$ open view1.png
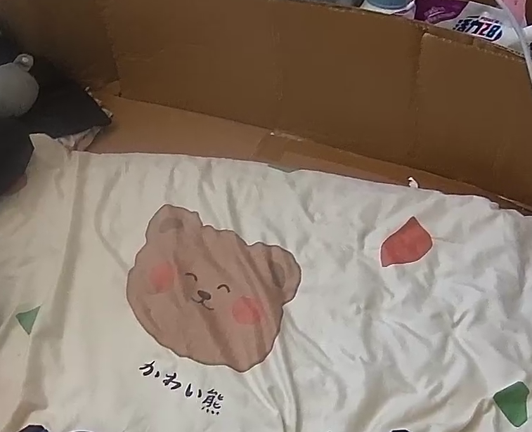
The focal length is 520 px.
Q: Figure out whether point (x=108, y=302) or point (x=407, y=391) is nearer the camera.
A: Point (x=407, y=391).
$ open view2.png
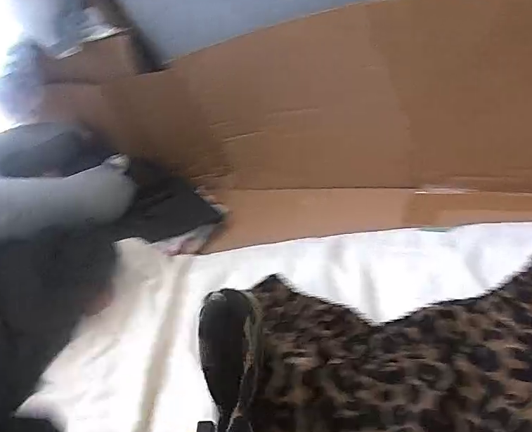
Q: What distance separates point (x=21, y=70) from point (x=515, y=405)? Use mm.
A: About 776 mm.
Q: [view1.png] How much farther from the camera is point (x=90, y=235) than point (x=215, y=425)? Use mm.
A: About 169 mm.
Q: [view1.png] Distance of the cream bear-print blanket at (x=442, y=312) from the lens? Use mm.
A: About 564 mm.
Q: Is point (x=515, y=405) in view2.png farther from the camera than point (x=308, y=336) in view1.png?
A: No.
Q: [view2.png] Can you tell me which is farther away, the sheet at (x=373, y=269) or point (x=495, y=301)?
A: The sheet at (x=373, y=269).
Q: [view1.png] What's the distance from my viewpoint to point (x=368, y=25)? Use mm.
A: About 628 mm.
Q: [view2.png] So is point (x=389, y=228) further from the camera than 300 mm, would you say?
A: Yes.
